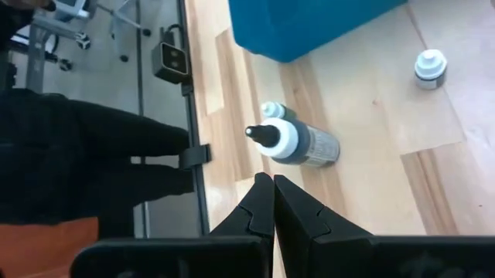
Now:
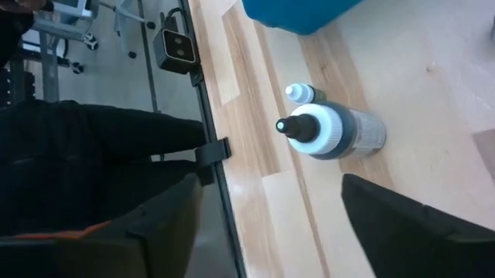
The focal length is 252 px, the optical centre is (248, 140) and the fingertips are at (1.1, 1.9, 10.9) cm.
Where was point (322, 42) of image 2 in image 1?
[297, 70]
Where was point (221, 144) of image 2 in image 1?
[203, 149]
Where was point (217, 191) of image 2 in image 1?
[195, 191]
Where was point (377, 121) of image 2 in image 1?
[332, 139]
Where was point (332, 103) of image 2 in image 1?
[297, 120]
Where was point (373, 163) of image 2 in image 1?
[329, 174]
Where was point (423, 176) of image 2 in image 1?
[364, 187]
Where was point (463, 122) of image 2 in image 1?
[395, 146]
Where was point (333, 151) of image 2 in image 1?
[290, 157]
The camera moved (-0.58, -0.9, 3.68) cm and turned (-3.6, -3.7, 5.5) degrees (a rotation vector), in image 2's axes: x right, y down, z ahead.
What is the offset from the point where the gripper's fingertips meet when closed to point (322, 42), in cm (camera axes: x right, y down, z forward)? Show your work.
In image 1: (297, 70)
Lens distortion: small
Corrected for the turn = (297, 70) rotated by (3.6, 3.7, -5.5) degrees = (307, 46)
Disparity in x = 307 − 322 = -15 px
Pixels from centre = 307 − 248 = 59 px
Depth = (focal length × move right − pixels from centre × move ahead) / disparity = (252 × (-0.58) − 59 × 3.68) / (-15) = (-146.16 − 217.12) / (-15) = -363.28 / (-15) = 24.2 cm
Right of the camera ≈ 7.2 cm
Down from the camera ≈ -9.6 cm
From the fingertips = (right, down, depth) − fingertips = (7.2, -9.6, 24.2) − (1.1, 1.9, 10.9) = (6.1, -11.5, 13.3) cm
If I closed now, would that point be between the fingertips? no
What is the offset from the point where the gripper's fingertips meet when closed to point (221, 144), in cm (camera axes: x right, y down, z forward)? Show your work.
In image 1: (203, 149)
Lens distortion: small
Corrected for the turn = (203, 149) rotated by (3.6, 3.7, -5.5) degrees = (220, 137)
Disparity in y = 137 − 144 = -7 px, too small to triangulate
Depth by eye ≈ 30.9 cm
Right of the camera = (x − centre x) × depth / focal length = (221 − 248) × 30.9 / 252 = -3.3 cm
Down from the camera = (y − centre y) × depth / focal length = (144 − 140) × 30.9 / 252 = 0.5 cm
From the fingertips = (right, down, depth) − fingertips = (-3.3, 0.5, 30.9) − (1.1, 1.9, 10.9) = (-4.4, -1.4, 20.0) cm
If I closed now, would that point be between the fingertips? no
